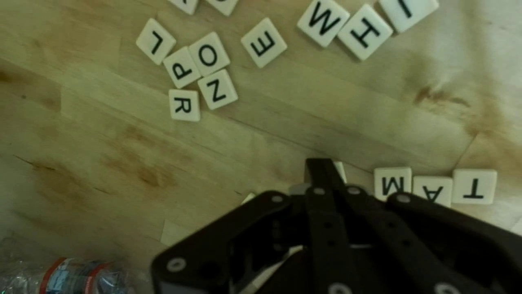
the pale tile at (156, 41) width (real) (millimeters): 20
